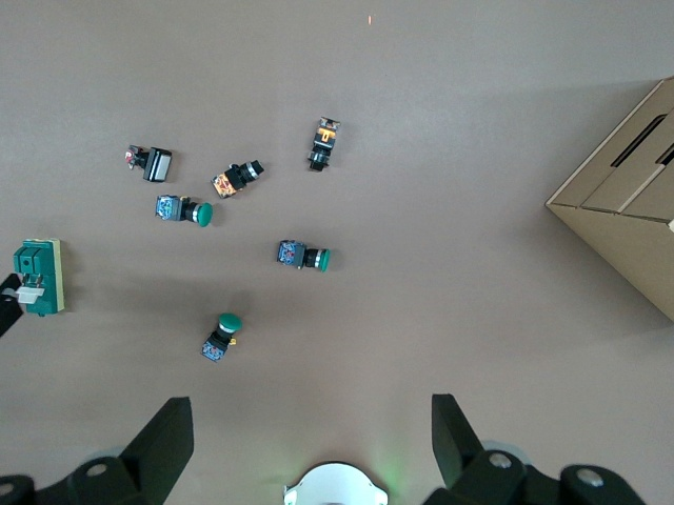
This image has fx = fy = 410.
how far away is the load switch at 40,277 from the camera in this shot
(A) 18.8 centimetres (B) 62.9 centimetres (C) 34.4 centimetres
B
Camera-to-point at 613,348 range?
(A) 40.9 centimetres (B) 68.8 centimetres
B
Which one is closer to the lens, the point at 617,210 or the point at 288,337, in this image?
(A) the point at 617,210 (B) the point at 288,337
A
Distance of the point at 314,195 from the lens?
(A) 462.9 centimetres (B) 124.1 centimetres (C) 239.7 centimetres (D) 64.3 centimetres
D
The load switch at 40,277 and the point at 474,296: distance?
(A) 22.1 centimetres (B) 12.5 centimetres (C) 69.1 centimetres (D) 39.1 centimetres
C
Is distance camera to the point at 398,404 smaller than 100 centimetres?
(A) No (B) Yes
B
So how far away from us is the point at 474,296 in this picture?
(A) 46.6 centimetres (B) 67.3 centimetres
B
Looking at this photo, what's the depth of the point at 114,220?
(A) 135.0 centimetres (B) 65.5 centimetres (C) 94.0 centimetres
B
